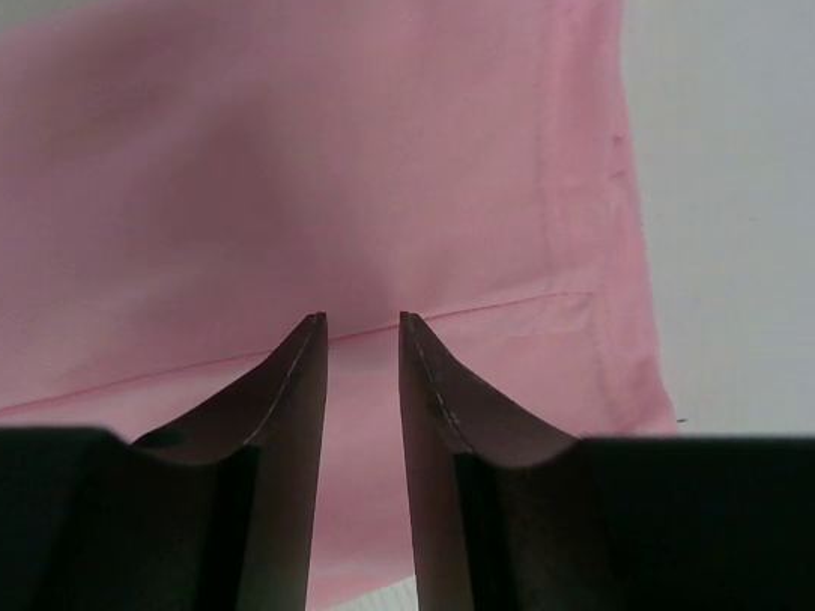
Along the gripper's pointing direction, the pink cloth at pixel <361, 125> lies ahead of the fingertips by 0.06m.
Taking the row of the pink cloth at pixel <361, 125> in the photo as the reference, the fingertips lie below it.
